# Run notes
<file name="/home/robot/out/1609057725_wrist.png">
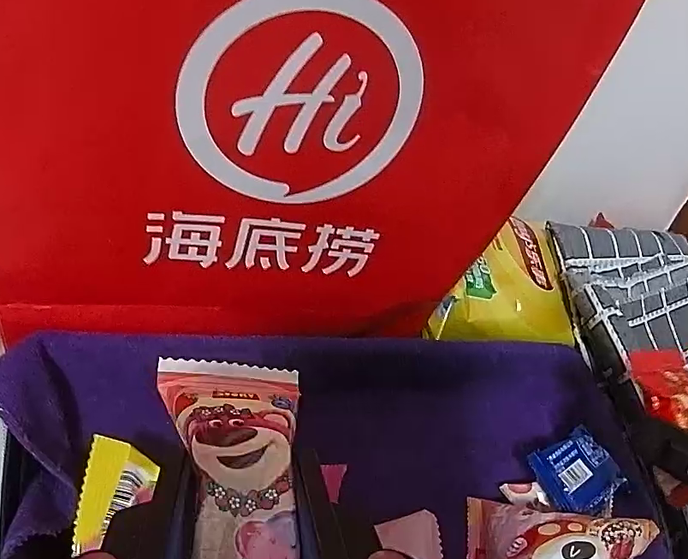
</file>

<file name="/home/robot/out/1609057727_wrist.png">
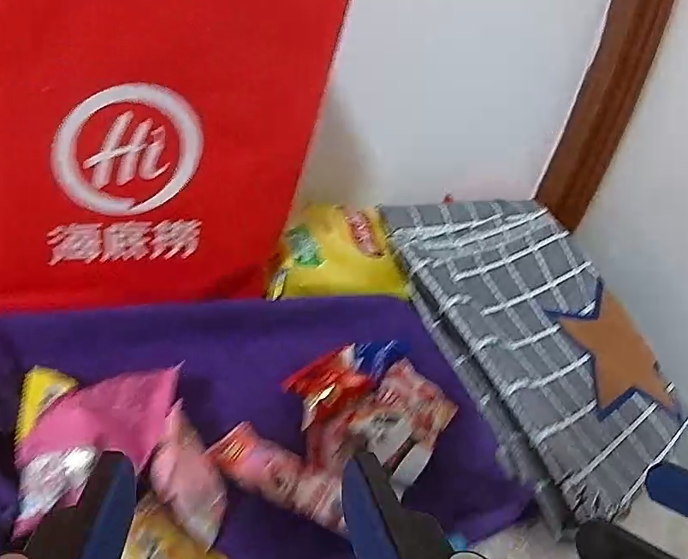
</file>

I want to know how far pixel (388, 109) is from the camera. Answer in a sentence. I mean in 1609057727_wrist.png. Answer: That's 50.4cm.
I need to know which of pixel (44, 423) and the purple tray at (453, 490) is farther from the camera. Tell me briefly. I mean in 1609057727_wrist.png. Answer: Looks like the purple tray at (453, 490).
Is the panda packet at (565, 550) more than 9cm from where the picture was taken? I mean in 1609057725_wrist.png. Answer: yes
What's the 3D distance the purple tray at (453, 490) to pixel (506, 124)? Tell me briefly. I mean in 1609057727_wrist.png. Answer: Best guess: 43.5cm.
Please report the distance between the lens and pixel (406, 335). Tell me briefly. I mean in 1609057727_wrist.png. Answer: Close to 42.4cm.
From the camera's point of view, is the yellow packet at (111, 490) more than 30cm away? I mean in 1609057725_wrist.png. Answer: no
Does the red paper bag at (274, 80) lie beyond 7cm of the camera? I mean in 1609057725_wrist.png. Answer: yes
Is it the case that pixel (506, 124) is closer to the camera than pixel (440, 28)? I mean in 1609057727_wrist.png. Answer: no
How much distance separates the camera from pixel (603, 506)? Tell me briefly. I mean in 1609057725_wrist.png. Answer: Roughly 23.8cm.
